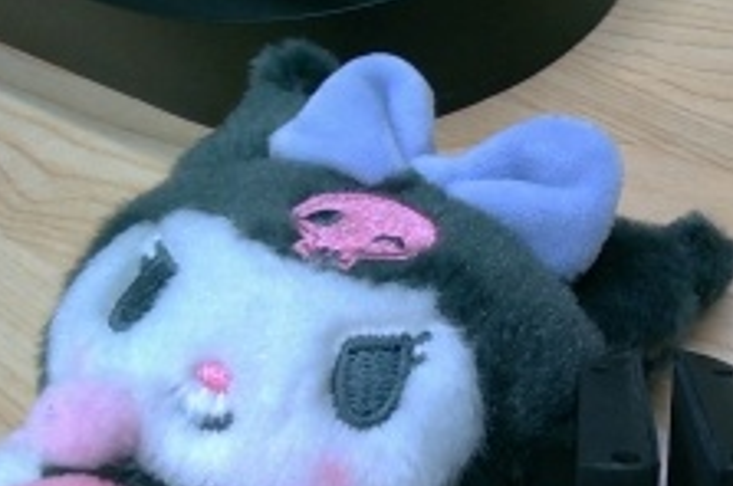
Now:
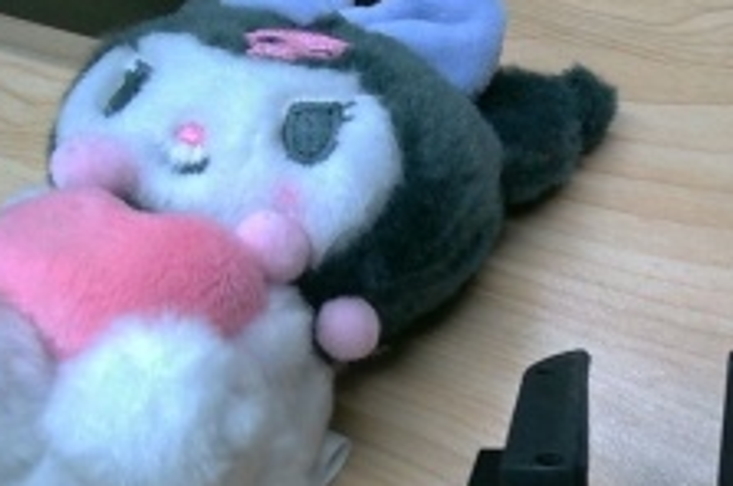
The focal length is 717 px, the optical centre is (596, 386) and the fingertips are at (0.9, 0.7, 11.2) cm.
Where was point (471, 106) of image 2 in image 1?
[572, 302]
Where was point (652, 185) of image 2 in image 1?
out of view
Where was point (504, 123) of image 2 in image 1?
[609, 311]
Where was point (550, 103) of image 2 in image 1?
[664, 276]
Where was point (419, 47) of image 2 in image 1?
[512, 219]
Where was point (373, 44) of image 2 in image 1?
[457, 231]
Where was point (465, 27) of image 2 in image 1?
[572, 195]
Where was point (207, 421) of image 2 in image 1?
out of view
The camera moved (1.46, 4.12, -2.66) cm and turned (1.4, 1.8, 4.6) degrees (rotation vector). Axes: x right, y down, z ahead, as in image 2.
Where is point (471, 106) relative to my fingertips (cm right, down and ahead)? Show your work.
Same point in image 1: (572, 302)
Lens distortion: small
Without the rotation = (572, 302) rotated by (-1.4, -1.8, -4.6) degrees = (544, 323)
Shift in y = 323 - 106 = 217 px
Pixels from centre = 323 - 386 = -63 px
Depth = (focal length * move down - pixels from centre * move ahead) / shift = (717 * 4.12 - (-63) * (-2.66)) / 217 = (2954.04 - 167.58) / 217 = 2786.46 / 217 = 12.8 cm
Right of the camera = (x - centre x) * depth / focal length = (471 - 596) * 12.8 / 717 = -2.2 cm
Down from the camera = (y - centre y) * depth / focal length = (106 - 386) * 12.8 / 717 = -5.0 cm
Offset = (right, down, depth) - fingertips = (-2.2, -5.0, 12.8) - (0.9, 0.7, 11.2) = (-3.1, -5.7, 1.6) cm
Between the fingers? no
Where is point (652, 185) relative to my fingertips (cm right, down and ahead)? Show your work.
Same point in image 1: out of view, so can't triangulate
Depth ~ 15.5 cm
Right of the camera = (x - centre x) * depth / focal length = (652 - 596) * 15.5 / 717 = 1.2 cm
Down from the camera = (y - centre y) * depth / focal length = (185 - 386) * 15.5 / 717 = -4.3 cm
Offset = (right, down, depth) - fingertips = (1.2, -4.3, 15.5) - (0.9, 0.7, 11.2) = (0.3, -5.0, 4.3) cm
Between the fingers? no
